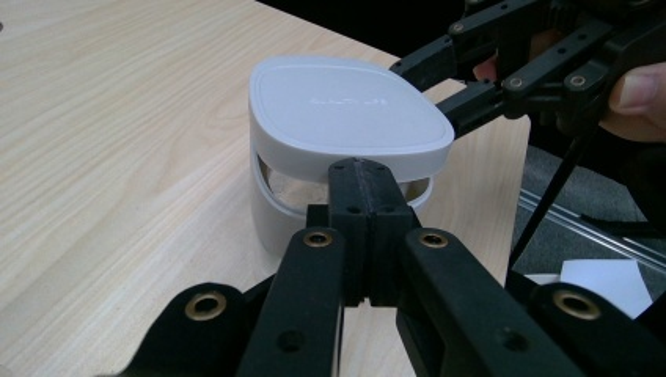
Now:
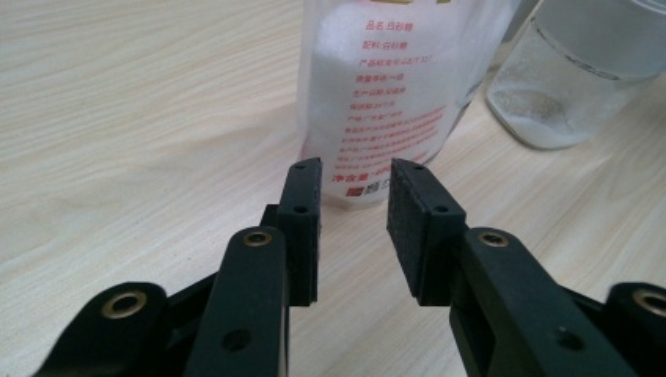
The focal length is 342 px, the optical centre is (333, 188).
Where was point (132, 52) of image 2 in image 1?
out of view
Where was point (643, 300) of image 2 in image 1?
on the gripper
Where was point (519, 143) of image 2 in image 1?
hidden
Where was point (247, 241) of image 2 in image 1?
on the gripper
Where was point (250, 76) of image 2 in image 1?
out of view
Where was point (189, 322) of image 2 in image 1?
on the gripper
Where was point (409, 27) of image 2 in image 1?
out of view
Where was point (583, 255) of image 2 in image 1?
out of view
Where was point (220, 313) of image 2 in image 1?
on the gripper
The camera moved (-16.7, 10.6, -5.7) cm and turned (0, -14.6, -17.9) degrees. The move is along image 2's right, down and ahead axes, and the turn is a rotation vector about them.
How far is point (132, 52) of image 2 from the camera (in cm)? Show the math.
In image 1: out of view, so can't triangulate
Depth by eye ≈ 24.6 cm
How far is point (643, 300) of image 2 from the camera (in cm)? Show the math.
In image 1: it moves with the camera, so can't triangulate
Depth by eye ≈ 6.0 cm
